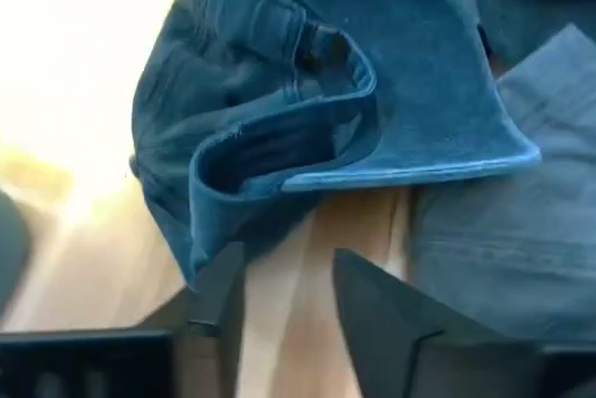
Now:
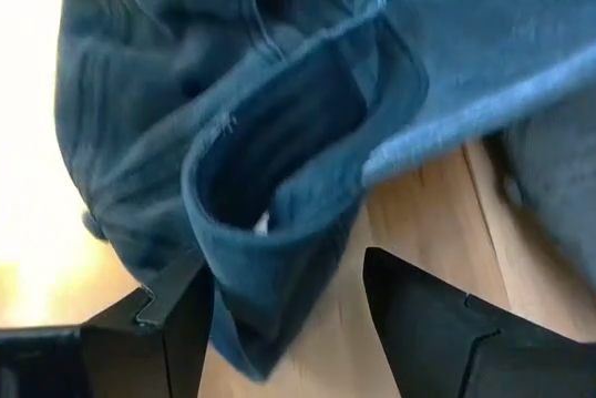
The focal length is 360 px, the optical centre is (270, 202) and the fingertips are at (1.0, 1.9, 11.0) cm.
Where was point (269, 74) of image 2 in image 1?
[273, 112]
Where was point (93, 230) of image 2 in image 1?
[133, 168]
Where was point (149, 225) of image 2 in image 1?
[168, 177]
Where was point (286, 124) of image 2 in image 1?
[270, 147]
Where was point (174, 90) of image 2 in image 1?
[219, 97]
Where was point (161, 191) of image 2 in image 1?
[184, 160]
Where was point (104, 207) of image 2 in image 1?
[145, 157]
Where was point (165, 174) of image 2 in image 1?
[190, 150]
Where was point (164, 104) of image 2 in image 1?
[209, 104]
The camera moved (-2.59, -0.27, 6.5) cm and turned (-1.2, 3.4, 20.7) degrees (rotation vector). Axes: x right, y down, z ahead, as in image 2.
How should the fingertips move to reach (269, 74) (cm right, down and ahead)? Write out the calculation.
Same point in image 1: (273, 112)
Lens distortion: small
With the camera's turn undone = (273, 112) rotated by (1.2, -3.4, -20.7) degrees = (218, 112)
Disparity in x = 218 - 269 = -51 px
Pixels from centre = 218 - 270 = -52 px
Depth = (focal length * move right - pixels from centre * move ahead) / disparity = (360 * (-2.59) - (-52) * 6.5) / (-51) = (-932.4 - (-338)) / (-51) = -594.4 / (-51) = 11.7 cm
Right of the camera = (x - centre x) * depth / focal length = (269 - 270) * 11.7 / 360 = 0.0 cm
Down from the camera = (y - centre y) * depth / focal length = (74 - 202) * 11.7 / 360 = -4.2 cm
Offset = (right, down, depth) - fingertips = (0.0, -4.2, 11.7) - (1.0, 1.9, 11.0) = (-1.0, -6.1, 0.7) cm
Between the fingers? no
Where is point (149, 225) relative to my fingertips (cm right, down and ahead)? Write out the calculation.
Same point in image 1: (168, 177)
Lens distortion: small, but the shift is too small to rely on once the turn is undone
Depth by eye ≈ 13.6 cm
Right of the camera = (x - centre x) * depth / focal length = (149 - 270) * 13.6 / 360 = -4.6 cm
Down from the camera = (y - centre y) * depth / focal length = (225 - 202) * 13.6 / 360 = 0.9 cm
Offset = (right, down, depth) - fingertips = (-4.6, 0.9, 13.6) - (1.0, 1.9, 11.0) = (-5.6, -1.0, 2.6) cm
Between the fingers? no
